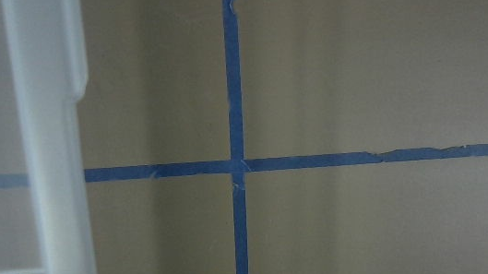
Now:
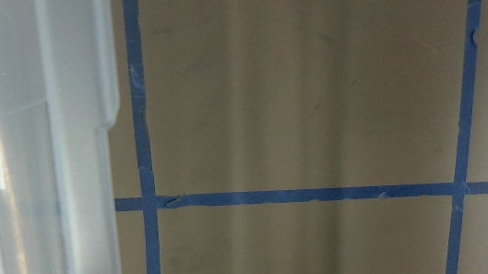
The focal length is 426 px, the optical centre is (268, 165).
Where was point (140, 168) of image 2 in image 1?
out of view
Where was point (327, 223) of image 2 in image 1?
[97, 206]
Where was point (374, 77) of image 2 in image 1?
[127, 50]
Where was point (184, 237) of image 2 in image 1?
out of view
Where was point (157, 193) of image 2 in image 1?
out of view
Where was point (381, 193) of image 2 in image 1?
[153, 173]
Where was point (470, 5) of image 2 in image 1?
out of view
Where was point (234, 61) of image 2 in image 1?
out of view
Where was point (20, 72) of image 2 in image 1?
out of view
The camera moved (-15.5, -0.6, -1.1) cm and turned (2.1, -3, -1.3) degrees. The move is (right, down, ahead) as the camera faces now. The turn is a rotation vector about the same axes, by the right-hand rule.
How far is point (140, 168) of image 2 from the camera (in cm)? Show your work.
In image 1: out of view, so can't triangulate
Depth ≈ 30.7 cm
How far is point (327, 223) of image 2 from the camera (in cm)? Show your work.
In image 1: (97, 206)
Lens distortion: small
Without the rotation = (97, 206) rotated by (-2.1, 3, 1.3) degrees = (121, 217)
Shift in x = 121 − 327 = -206 px
Pixels from centre = 121 − 268 = -147 px
Depth = (focal length × move right − pixels from centre × move ahead) / shift = (426 × (-15.5) − (-147) × (-1.1)) / (-206) = (-6603 − 161.7) / (-206) = -6764.7 / (-206) = 32.8 cm
